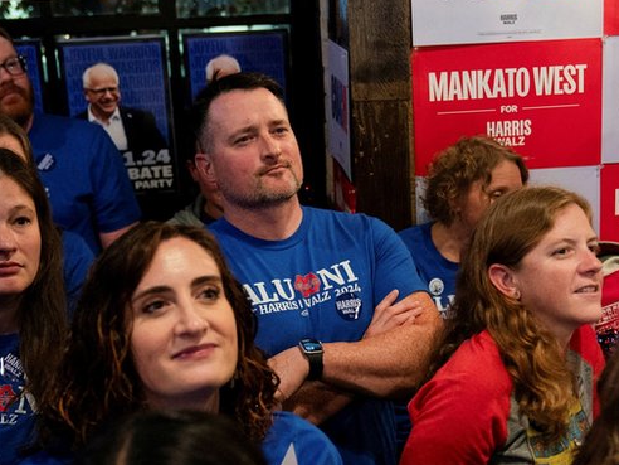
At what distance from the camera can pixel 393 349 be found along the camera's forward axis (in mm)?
2493

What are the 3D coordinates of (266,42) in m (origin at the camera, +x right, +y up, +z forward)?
(-0.20, 0.88, 4.60)

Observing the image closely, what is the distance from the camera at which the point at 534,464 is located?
2089mm

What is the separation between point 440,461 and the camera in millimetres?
2032

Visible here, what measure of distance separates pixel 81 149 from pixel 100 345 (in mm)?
2243

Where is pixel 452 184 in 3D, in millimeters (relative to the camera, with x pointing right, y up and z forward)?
(479, 160, 3254)

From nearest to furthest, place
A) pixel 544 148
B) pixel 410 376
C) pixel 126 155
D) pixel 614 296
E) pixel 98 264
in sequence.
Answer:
pixel 98 264 < pixel 410 376 < pixel 614 296 < pixel 544 148 < pixel 126 155

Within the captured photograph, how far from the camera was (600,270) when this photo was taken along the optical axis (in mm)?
2267

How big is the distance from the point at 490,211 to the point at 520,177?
3.35 ft

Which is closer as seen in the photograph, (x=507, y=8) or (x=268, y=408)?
(x=268, y=408)

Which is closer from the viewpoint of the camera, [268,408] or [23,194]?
[268,408]

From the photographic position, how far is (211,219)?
3.86 metres

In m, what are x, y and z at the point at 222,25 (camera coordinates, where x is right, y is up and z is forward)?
(-0.40, 0.95, 4.57)

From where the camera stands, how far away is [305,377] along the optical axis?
2421 mm

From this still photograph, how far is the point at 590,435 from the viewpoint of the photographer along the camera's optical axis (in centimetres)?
154

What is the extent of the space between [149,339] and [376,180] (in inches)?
76.1

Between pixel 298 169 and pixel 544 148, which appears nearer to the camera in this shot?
pixel 298 169

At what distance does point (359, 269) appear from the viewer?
2750mm

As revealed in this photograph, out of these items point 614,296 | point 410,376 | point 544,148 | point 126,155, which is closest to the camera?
point 410,376

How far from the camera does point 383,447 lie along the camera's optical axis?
2.62 meters

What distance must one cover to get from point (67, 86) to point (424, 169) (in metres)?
1.82

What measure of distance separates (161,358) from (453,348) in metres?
0.75

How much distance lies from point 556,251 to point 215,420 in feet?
3.77
